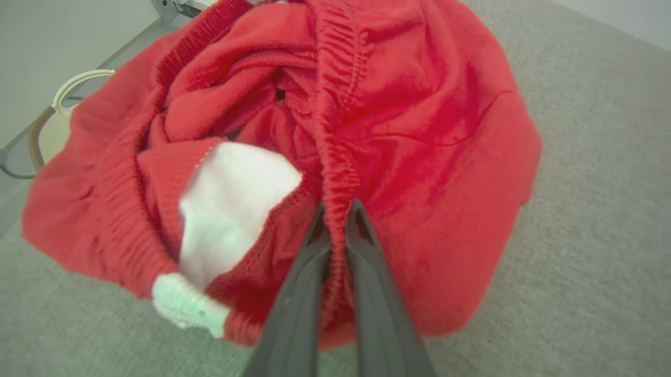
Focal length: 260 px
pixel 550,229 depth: 109 millimetres
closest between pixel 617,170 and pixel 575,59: pixel 617,170
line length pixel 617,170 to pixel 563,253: 63 millimetres
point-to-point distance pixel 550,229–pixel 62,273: 216 millimetres
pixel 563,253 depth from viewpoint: 105 millimetres
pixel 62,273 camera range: 106 millimetres
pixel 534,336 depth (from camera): 93 millimetres
